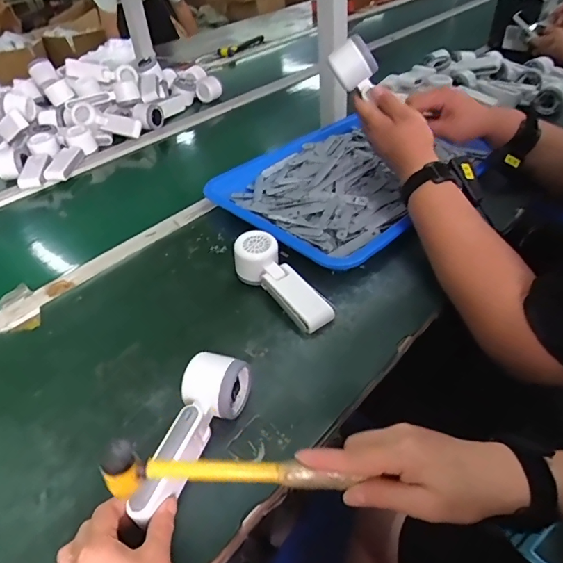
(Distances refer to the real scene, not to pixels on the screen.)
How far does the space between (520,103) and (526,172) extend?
22.16 inches

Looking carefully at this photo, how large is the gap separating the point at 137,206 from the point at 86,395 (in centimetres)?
137.1

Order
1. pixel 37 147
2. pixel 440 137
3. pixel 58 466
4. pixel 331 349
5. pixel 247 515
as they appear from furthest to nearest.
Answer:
pixel 37 147 > pixel 440 137 > pixel 331 349 > pixel 58 466 > pixel 247 515

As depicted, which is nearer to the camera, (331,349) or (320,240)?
(331,349)

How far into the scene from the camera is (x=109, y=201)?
1.73 metres

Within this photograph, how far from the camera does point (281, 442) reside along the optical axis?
44.7 cm

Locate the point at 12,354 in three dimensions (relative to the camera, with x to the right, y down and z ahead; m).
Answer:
(-0.333, 0.090, 0.559)

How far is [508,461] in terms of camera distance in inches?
12.98

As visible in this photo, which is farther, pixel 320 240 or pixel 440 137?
pixel 440 137

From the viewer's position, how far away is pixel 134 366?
1.721 ft

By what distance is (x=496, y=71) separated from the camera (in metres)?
1.24

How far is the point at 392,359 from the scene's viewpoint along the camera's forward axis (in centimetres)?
51.2

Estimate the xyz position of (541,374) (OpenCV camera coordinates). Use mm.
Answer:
(293, 105, 507)

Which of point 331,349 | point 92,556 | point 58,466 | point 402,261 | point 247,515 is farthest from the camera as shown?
point 402,261

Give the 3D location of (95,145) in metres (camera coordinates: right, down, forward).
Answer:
(-0.431, -0.315, 1.044)

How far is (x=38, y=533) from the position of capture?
396 mm

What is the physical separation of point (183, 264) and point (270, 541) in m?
0.51

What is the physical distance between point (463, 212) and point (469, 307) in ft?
0.40

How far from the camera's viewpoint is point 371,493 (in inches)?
13.10

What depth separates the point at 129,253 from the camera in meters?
0.71

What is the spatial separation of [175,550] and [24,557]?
133mm

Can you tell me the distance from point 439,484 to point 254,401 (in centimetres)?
22.2

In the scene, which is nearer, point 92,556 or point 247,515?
point 92,556
